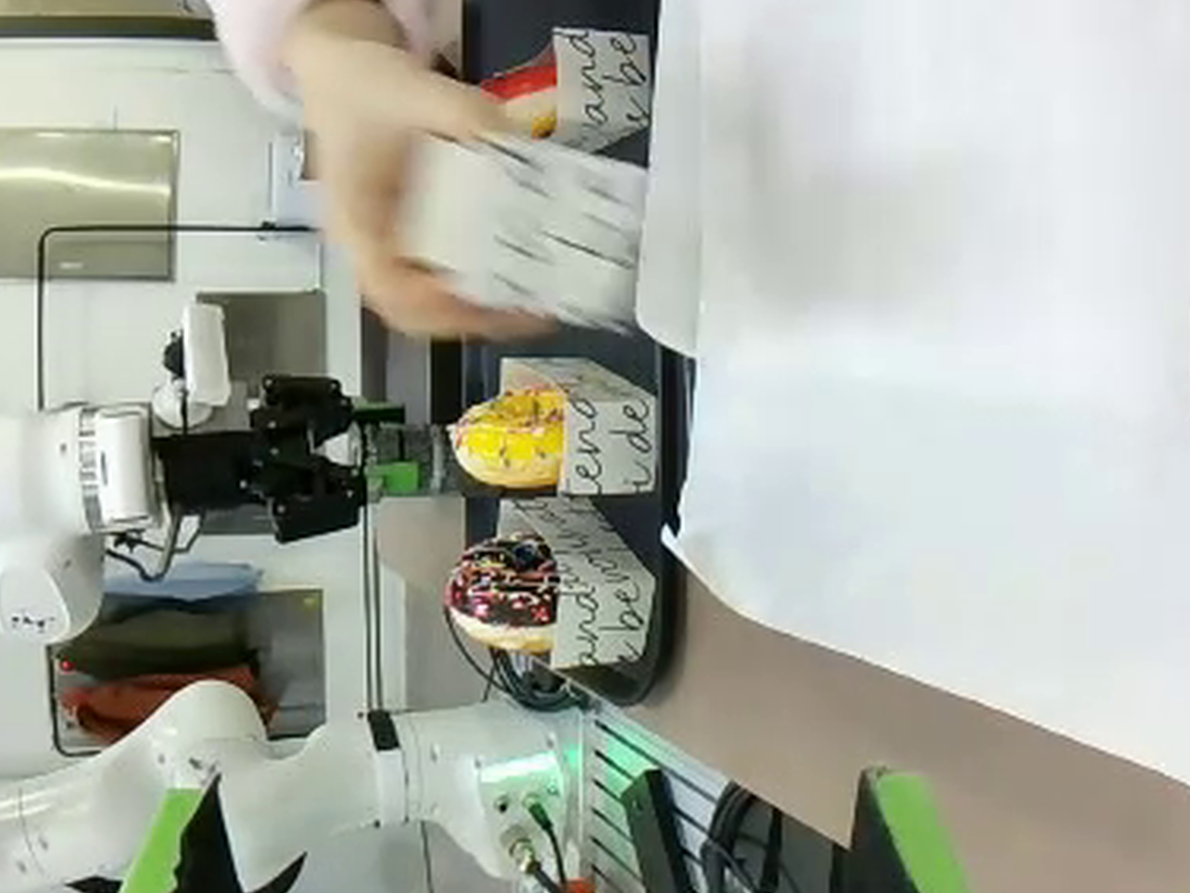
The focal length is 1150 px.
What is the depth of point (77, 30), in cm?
344.6
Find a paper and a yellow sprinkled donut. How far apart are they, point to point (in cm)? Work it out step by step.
Paper: at (960, 74), depth ≈ 33.4 cm
Yellow sprinkled donut: at (511, 438), depth ≈ 55.8 cm
Difference across the image ≈ 18.2 cm
Depth difference = 55.8 − 33.4 = 22.4 cm
Distance = √(difference across the image² + depth difference²) = √(18.2² + 22.4²) = 28.9 cm
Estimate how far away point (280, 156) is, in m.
3.704
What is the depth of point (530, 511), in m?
0.615
